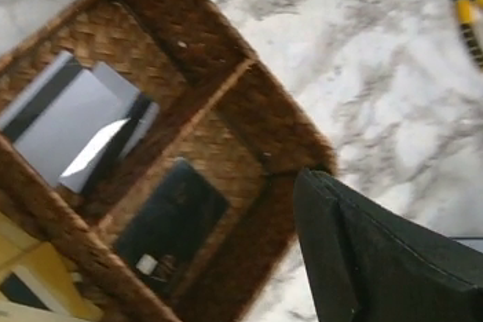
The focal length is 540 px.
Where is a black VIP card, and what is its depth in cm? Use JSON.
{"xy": [163, 238], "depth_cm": 36.8}
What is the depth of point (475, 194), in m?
0.54
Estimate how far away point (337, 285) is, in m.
0.12
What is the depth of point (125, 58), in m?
0.39
